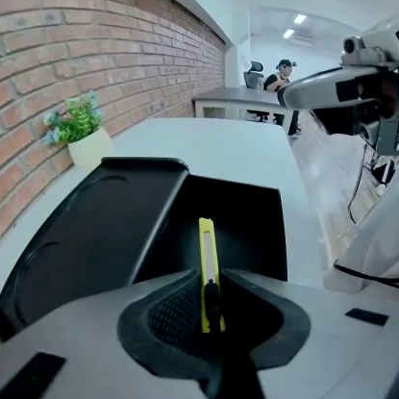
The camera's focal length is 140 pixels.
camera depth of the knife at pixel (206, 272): 11 cm
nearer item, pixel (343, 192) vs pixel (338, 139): pixel (343, 192)
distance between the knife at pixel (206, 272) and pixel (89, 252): 10 cm
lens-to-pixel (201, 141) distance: 42 cm
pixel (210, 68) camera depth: 137 cm
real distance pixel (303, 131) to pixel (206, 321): 385 cm
